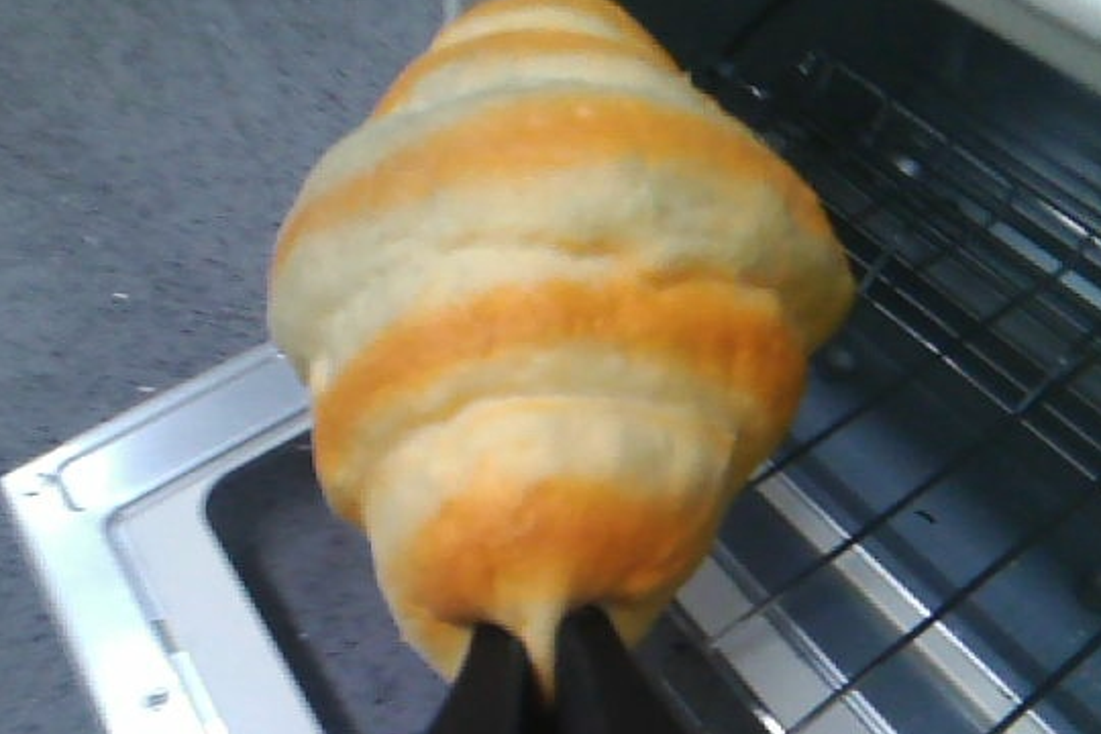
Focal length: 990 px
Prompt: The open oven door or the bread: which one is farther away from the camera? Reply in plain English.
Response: The open oven door, I'd say.

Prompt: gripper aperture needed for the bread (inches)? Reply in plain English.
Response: About 2.6 in, judging by the image.

